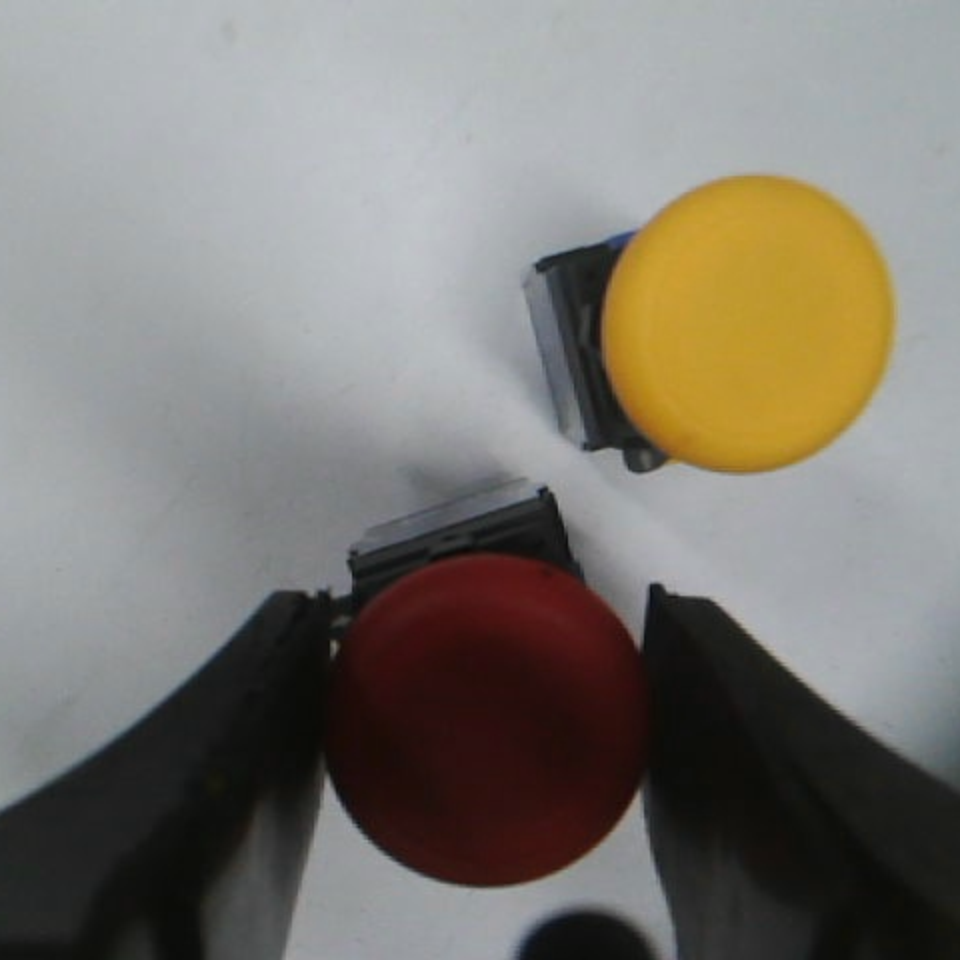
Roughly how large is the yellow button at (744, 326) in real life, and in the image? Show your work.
Physical span ≈ 3.8 cm
Edges: (641, 430), (853, 218)
Span in the image = √((853 − 641)² + (430 − 218)²) = 300 px
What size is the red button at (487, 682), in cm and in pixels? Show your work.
Physical span ≈ 3.7 cm
Edges: (487, 555), (487, 885)
Span in the image = 885 − 555 = 330 px
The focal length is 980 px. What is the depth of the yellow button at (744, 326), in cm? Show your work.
Distance from the camera = focal length × physical span / span in the image = 980 × 3.8 / 300 = 12.4 cm
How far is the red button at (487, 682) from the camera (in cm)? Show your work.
Distance from the camera = focal length × physical span / span in the image = 980 × 3.7 / 330 = 11.0 cm
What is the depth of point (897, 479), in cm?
21.2
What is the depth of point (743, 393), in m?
0.126
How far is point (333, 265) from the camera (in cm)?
19.4
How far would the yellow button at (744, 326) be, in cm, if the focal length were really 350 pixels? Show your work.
Distance from the camera = focal length × physical span / span in the image = 350 × 3.8 / 300 = 4.4 cm
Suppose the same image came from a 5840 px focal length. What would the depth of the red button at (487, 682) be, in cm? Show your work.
Distance from the camera = focal length × physical span / span in the image = 5840 × 3.7 / 330 = 65.5 cm
